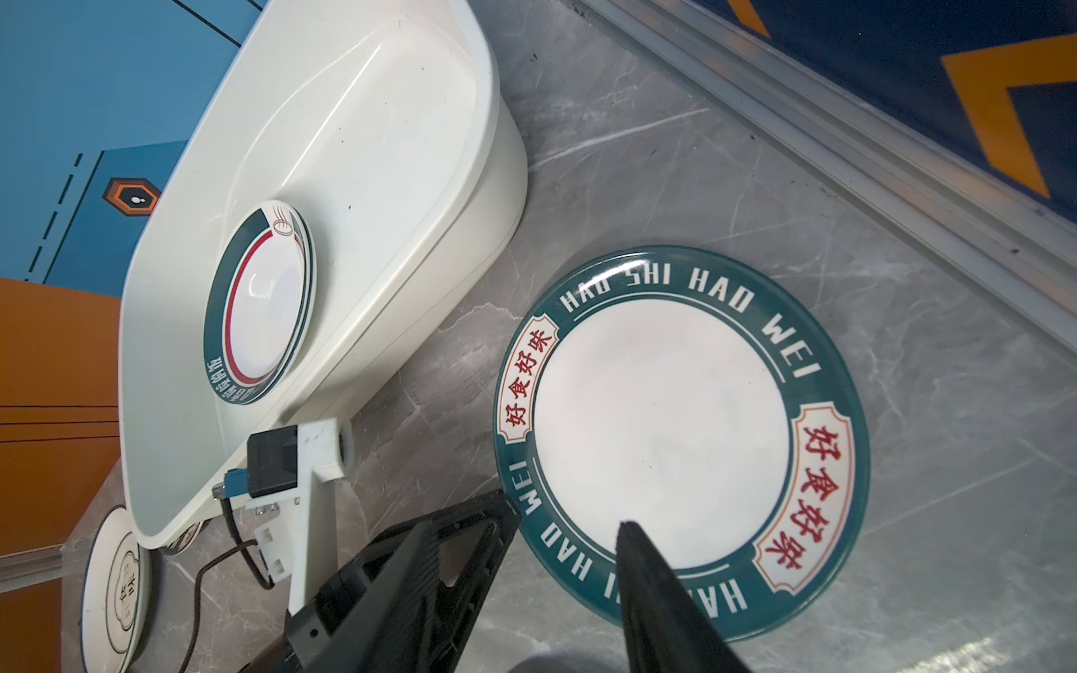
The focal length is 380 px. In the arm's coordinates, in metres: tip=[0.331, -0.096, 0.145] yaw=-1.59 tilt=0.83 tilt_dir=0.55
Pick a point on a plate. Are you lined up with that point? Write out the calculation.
Plate: pixel (679, 414)
Where the gripper would land, going straight down: (644, 469)
Offset right in the picture ≈ 0.019 m
Offset up in the picture ≈ 0.027 m
Picture right, in the arm's axes = (cos(yaw), sin(yaw)) = (cos(-1.59), sin(-1.59)) = (-0.019, -1.000)
Picture up, in the arm's axes = (-sin(yaw), cos(yaw)) = (1.000, -0.019)
Move = offset right * picture right + offset up * picture up = 0.019 * (-0.019, -1.000) + 0.027 * (1.000, -0.019) = (0.027, -0.020) m
New position = tip + move = (0.331, -0.096) + (0.027, -0.020) = (0.358, -0.116) m
Distance to move = sqrt(0.027^2 + (-0.020)^2) = 0.034 m
Lined up (within 0.02 m)? 0.034 >= 0.02, so no
